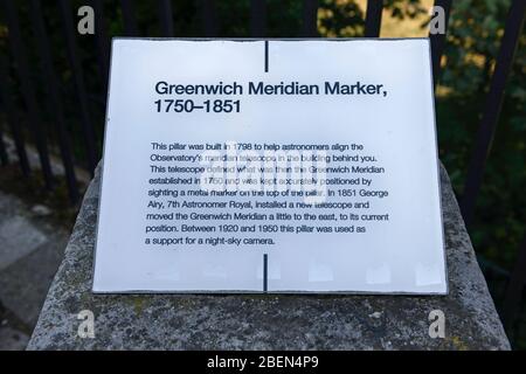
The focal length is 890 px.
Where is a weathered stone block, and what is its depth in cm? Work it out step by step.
Pixel: (267, 309)
Edge pixels: (42, 309), (495, 309)
Apparent size = 495 − 42 = 453 px
Actual size ≈ 46.7 cm
Distance = focal length × actual size ÷ apparent size = 890 × 46.7 ÷ 453 = 91.8 cm
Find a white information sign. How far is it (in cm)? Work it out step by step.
Pixel: (269, 168)
Edge pixels: (104, 168), (437, 168)
Apparent size = 437 − 104 = 333 px
Actual size ≈ 35.5 cm
Distance = focal length × actual size ÷ apparent size = 890 × 35.5 ÷ 333 = 94.9 cm
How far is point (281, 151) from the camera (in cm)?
95.1
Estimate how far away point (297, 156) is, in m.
0.949
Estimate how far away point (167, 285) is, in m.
0.935
